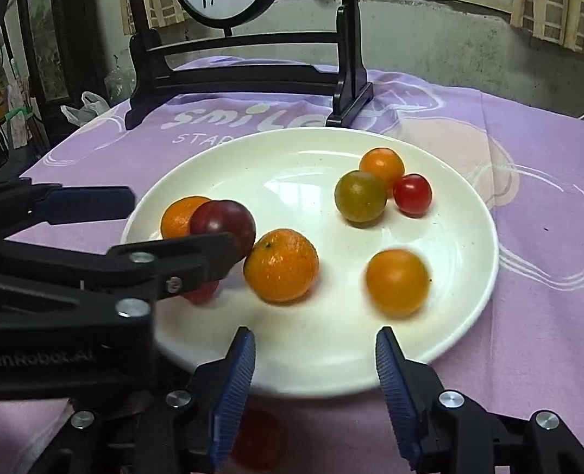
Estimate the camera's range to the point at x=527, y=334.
16.1 centimeters
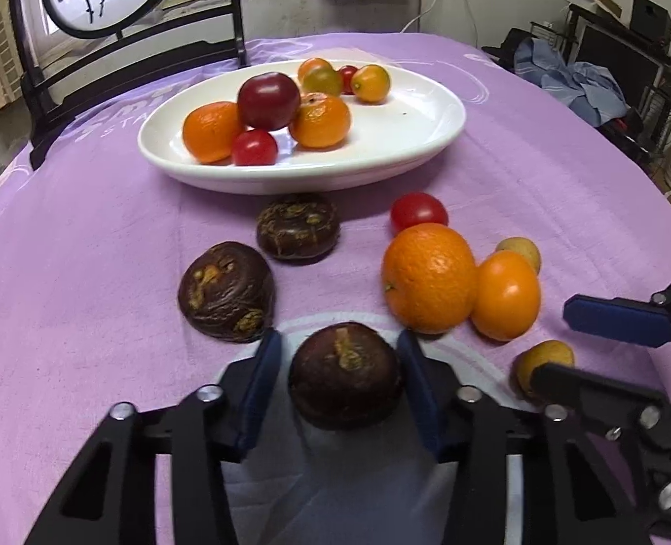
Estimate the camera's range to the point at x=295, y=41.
40.3 centimeters
